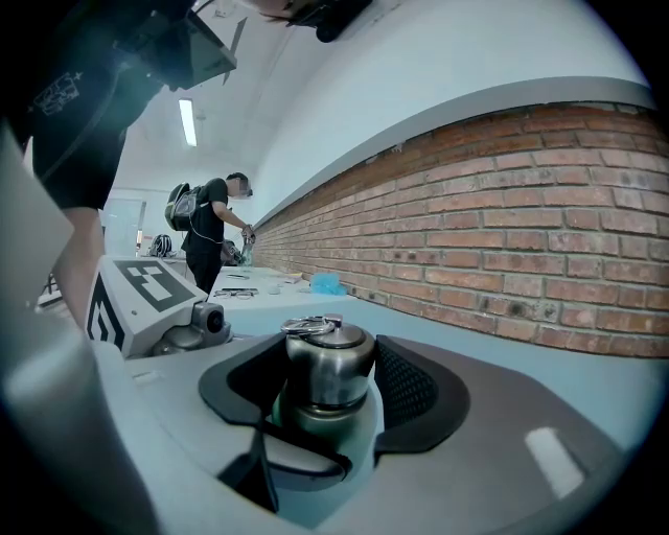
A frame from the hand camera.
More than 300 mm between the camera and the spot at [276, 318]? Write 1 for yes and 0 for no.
1
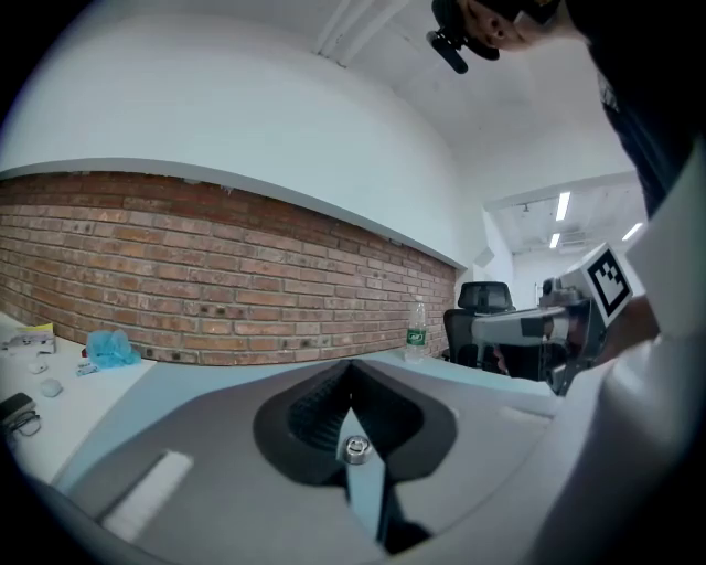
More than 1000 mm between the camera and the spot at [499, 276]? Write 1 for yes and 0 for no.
1
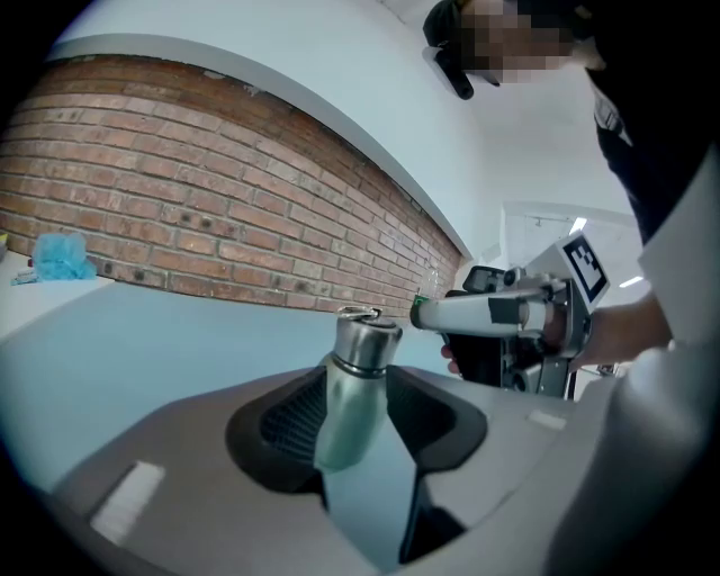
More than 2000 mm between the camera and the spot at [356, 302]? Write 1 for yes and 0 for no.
0
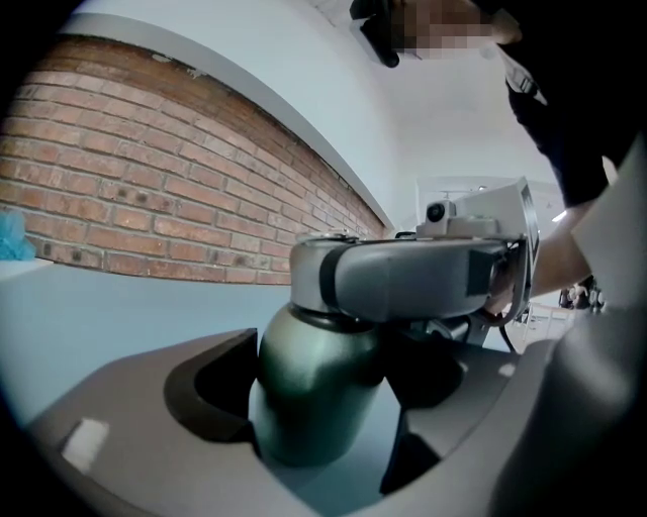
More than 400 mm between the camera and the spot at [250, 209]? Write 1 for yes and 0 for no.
1
